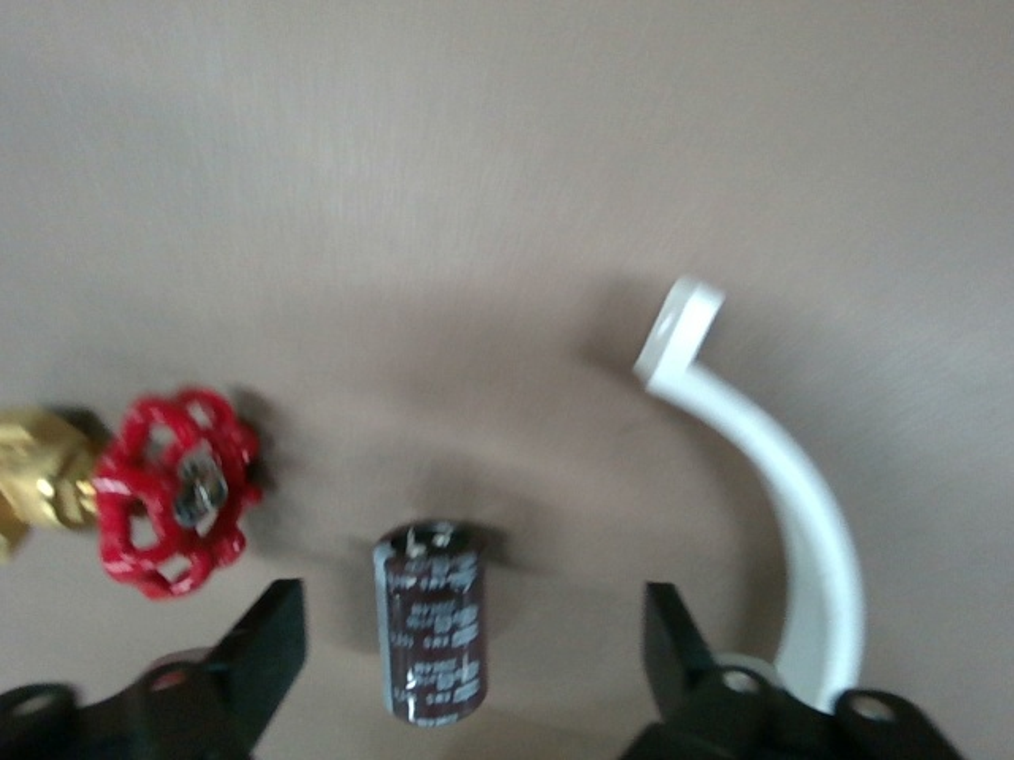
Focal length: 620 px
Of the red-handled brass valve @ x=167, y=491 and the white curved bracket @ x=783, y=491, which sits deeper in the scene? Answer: white curved bracket
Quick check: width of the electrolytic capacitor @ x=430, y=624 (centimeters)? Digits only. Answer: 2.7
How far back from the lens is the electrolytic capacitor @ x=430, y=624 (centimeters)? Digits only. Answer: 15.6
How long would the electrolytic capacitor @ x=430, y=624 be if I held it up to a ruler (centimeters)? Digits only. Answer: 5.4
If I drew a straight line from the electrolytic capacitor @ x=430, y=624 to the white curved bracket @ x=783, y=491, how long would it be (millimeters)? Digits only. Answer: 97
